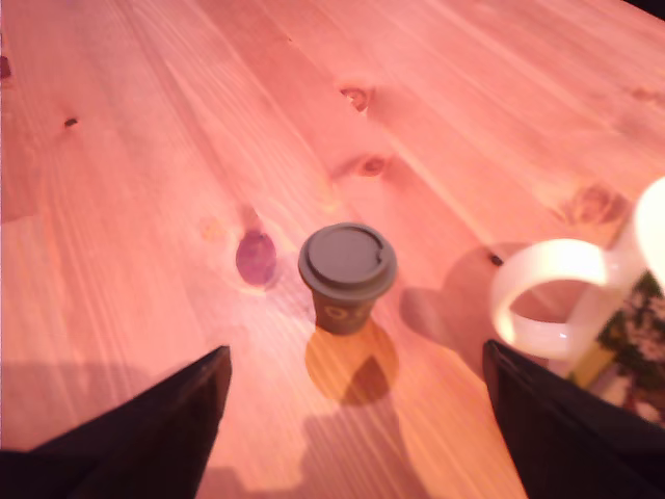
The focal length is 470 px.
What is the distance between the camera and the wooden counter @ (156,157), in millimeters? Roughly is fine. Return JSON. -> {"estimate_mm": 260}
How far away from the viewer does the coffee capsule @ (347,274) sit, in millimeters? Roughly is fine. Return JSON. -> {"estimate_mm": 163}
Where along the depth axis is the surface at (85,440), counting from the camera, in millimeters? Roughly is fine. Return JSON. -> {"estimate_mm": 81}
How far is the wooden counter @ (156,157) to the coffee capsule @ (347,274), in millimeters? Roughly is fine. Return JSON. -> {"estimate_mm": 154}
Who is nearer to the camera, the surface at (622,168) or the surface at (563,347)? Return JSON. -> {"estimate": "surface at (563,347)"}
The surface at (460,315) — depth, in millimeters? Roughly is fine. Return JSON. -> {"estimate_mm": 205}
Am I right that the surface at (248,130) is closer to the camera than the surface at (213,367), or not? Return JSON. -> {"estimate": false}
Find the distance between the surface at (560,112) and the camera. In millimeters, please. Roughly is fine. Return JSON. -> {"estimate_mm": 310}
